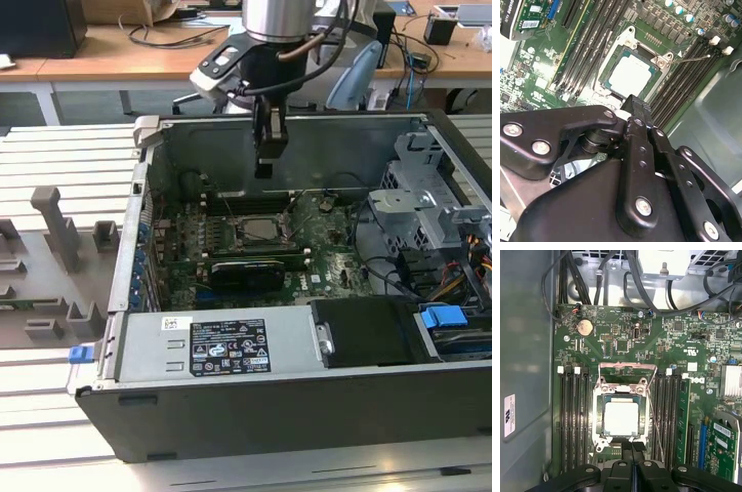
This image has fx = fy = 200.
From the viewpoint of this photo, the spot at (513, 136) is 0.07 m away.
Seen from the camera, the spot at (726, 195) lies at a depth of 0.10 m.
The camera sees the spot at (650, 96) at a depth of 0.27 m.
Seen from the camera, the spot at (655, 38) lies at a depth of 0.24 m.
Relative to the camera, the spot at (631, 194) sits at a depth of 0.07 m.
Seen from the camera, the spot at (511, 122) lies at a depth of 0.07 m.
